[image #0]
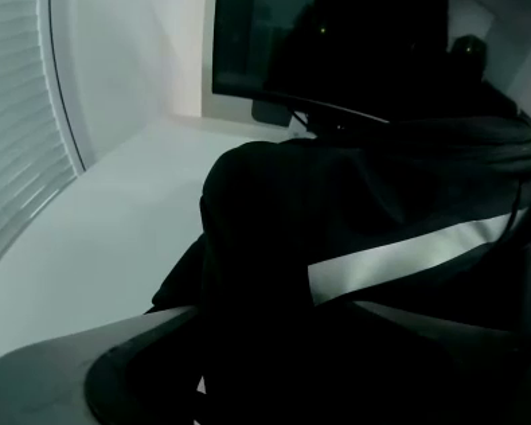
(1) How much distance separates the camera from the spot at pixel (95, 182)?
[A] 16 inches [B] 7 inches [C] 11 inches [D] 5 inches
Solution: C
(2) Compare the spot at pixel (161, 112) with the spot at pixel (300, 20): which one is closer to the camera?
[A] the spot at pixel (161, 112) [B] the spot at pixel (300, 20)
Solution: B
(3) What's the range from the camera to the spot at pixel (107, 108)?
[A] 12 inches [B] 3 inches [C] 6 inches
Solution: A
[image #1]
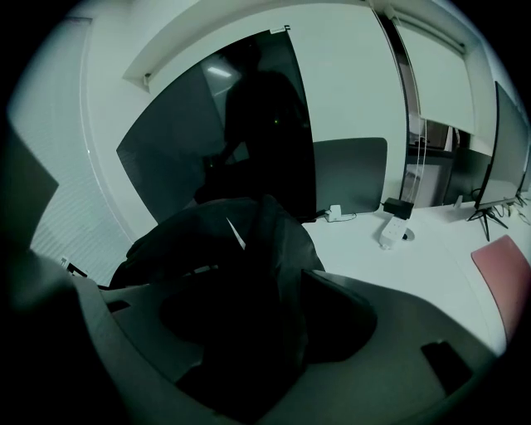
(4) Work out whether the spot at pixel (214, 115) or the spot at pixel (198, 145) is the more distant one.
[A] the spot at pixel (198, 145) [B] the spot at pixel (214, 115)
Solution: A
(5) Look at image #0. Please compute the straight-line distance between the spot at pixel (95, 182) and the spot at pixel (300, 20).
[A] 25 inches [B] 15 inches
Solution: B
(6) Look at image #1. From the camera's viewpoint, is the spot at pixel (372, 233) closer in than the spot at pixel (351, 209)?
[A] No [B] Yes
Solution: B
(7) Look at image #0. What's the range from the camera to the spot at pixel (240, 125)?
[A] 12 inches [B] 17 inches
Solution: B
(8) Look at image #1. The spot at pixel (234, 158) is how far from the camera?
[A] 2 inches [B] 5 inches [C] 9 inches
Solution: C
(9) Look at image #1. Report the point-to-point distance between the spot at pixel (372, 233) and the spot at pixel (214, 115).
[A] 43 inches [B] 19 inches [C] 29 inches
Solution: B
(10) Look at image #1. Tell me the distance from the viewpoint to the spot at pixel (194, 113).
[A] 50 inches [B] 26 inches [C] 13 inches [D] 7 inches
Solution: D
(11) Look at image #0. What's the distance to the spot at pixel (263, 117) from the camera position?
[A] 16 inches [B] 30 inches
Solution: A
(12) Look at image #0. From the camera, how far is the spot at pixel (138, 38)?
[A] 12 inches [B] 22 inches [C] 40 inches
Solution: A
